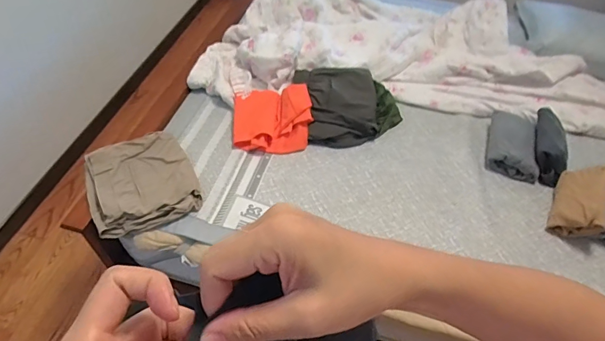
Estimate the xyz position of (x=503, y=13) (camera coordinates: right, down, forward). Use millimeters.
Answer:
(804, -629, 1605)

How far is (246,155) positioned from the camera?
1190mm

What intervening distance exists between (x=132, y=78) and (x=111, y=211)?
1425mm

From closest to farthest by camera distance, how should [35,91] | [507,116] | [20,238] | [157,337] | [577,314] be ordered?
[157,337] → [577,314] → [507,116] → [20,238] → [35,91]

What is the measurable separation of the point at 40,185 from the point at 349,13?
153.7 centimetres

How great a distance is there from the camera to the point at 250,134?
121.1cm

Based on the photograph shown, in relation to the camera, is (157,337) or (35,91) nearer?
(157,337)

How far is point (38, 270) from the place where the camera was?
59.72 inches

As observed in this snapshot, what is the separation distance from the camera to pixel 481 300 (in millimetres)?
256

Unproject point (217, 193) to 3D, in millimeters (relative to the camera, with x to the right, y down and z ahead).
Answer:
(-233, 63, 1091)

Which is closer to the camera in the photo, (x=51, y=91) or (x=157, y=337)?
(x=157, y=337)

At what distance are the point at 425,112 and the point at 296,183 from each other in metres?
0.555

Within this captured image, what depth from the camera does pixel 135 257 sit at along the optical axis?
1148 millimetres

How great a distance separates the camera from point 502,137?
1341mm

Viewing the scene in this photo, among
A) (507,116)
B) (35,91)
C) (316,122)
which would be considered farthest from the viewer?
(35,91)

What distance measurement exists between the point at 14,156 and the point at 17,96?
260 millimetres

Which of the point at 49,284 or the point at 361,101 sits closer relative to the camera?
the point at 361,101

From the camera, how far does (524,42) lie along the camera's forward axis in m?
1.802

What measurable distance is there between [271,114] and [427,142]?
513mm

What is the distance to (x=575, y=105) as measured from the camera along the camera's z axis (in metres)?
1.417

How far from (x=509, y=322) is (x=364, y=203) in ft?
2.795

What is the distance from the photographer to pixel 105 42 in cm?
215.0

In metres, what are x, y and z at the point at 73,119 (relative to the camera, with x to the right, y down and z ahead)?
(-1.085, -0.241, 1.894)
